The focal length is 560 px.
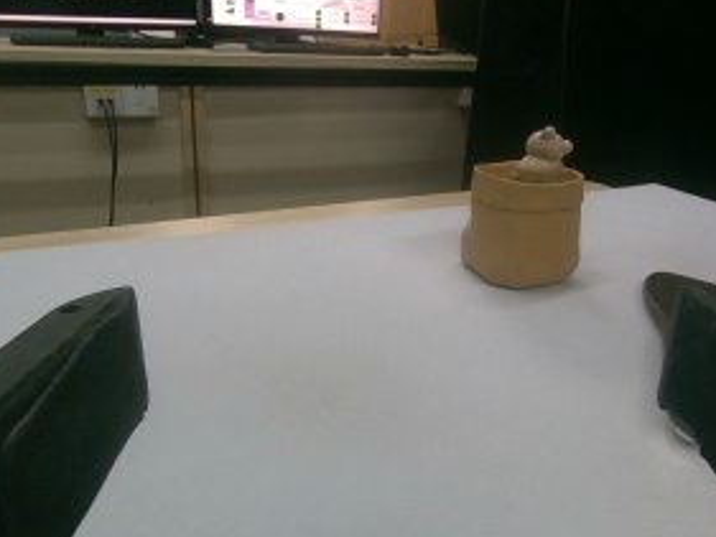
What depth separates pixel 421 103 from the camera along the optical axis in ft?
5.601

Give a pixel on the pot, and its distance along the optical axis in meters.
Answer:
(526, 222), 0.370 meters

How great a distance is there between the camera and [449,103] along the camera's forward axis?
1744 mm

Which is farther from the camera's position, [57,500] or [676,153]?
[676,153]

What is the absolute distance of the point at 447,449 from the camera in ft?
0.789

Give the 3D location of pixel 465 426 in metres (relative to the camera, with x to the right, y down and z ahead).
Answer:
(0.049, 0.073, 0.255)

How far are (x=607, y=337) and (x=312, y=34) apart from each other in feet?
5.636

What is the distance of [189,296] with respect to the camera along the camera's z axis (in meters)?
0.352

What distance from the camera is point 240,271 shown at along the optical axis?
1.287 feet

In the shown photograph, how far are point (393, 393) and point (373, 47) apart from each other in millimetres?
1713

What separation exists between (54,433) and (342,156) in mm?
1641

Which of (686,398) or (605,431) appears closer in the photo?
(686,398)

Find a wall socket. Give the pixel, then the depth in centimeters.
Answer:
(118, 97), 132.4 centimeters

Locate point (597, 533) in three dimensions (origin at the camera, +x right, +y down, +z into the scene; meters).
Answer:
(0.089, 0.098, 0.205)

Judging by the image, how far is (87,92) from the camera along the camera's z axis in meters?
1.292

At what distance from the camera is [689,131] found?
3.413 feet

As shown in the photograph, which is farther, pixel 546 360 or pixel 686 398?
pixel 546 360

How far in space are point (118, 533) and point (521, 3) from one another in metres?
1.472

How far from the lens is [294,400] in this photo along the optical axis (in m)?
0.265
